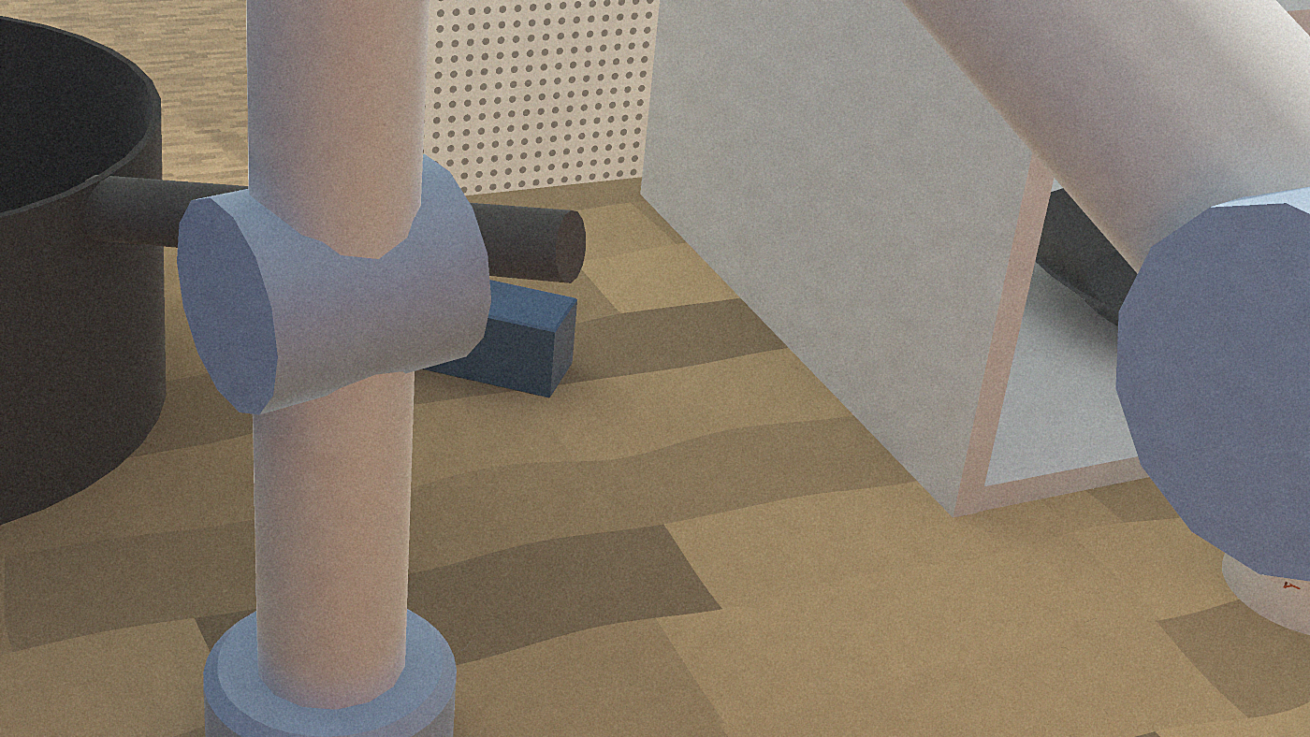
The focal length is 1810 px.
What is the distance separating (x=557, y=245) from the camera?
20.79 inches

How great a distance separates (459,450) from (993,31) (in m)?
0.435

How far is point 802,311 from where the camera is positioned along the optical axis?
2.487 ft

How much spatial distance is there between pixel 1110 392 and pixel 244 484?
34.8cm

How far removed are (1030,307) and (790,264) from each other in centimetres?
11.8

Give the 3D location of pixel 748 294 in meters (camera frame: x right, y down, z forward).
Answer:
(0.041, -0.033, 0.801)

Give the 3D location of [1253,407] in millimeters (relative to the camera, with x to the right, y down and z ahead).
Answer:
(84, 5, 254)

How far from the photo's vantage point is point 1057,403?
0.732 m

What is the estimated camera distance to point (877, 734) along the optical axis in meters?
0.567

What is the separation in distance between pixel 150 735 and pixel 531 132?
164.4 cm

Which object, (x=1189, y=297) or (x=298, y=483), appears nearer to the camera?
(x=1189, y=297)

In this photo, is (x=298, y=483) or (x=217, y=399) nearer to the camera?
(x=298, y=483)

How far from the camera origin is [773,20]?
746mm

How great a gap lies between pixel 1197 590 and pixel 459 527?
26.4cm

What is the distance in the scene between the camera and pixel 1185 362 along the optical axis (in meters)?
0.261

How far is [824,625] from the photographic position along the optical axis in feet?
2.007

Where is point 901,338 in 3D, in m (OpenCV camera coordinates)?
(0.094, -0.012, 0.690)

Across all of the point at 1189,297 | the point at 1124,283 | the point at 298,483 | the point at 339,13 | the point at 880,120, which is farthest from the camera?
the point at 1124,283

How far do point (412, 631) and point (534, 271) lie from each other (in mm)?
112

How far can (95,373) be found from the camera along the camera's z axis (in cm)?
62.2

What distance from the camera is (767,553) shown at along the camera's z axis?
0.644 m

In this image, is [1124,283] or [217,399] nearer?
[217,399]

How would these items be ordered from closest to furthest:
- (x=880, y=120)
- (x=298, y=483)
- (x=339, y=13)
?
(x=339, y=13) → (x=298, y=483) → (x=880, y=120)
